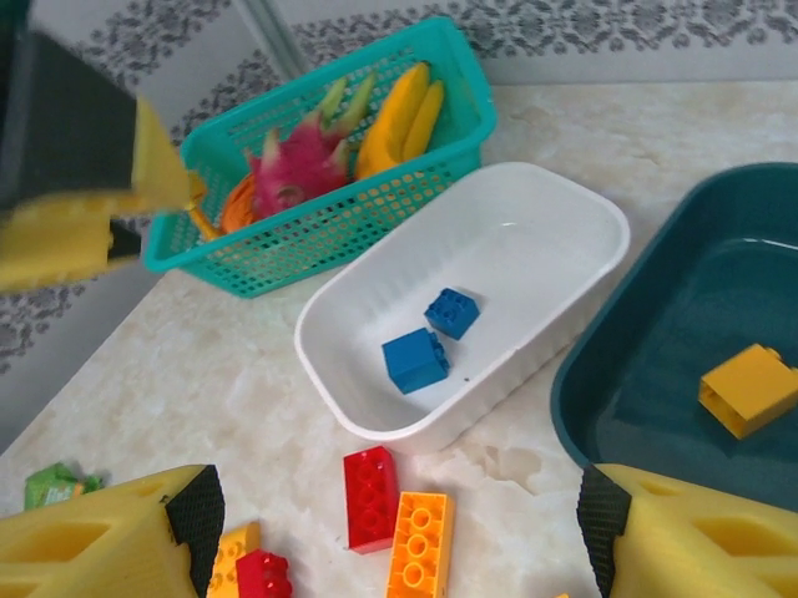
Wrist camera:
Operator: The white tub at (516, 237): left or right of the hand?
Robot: right
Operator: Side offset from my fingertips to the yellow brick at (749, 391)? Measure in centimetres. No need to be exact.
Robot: right 20 cm
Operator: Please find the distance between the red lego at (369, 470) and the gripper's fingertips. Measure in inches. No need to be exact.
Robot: 10 in
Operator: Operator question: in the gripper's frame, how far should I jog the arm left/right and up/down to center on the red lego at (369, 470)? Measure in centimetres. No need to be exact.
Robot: left 2 cm, then down 18 cm
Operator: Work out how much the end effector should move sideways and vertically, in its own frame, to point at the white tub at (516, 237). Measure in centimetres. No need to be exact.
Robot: right 11 cm, then down 7 cm
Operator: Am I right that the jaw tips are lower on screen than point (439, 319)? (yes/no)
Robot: yes
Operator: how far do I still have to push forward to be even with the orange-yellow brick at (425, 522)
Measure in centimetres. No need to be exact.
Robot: 15 cm
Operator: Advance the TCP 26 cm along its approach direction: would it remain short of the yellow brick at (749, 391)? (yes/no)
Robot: no
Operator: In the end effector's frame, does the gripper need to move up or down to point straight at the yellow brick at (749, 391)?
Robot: down
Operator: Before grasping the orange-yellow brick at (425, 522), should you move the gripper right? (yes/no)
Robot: yes
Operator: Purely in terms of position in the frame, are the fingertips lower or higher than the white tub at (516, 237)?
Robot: lower
